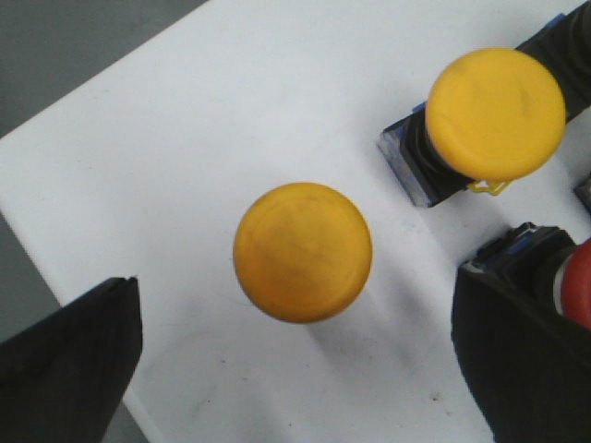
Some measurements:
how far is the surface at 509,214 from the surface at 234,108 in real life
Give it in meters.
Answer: 0.129 meters
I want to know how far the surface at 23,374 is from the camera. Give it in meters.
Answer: 0.062 meters
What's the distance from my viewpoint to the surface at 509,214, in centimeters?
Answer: 19.8 centimeters
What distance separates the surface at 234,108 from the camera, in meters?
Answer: 0.202 meters
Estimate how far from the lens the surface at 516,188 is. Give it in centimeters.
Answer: 19.9 centimeters
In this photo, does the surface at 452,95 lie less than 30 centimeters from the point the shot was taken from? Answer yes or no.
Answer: yes
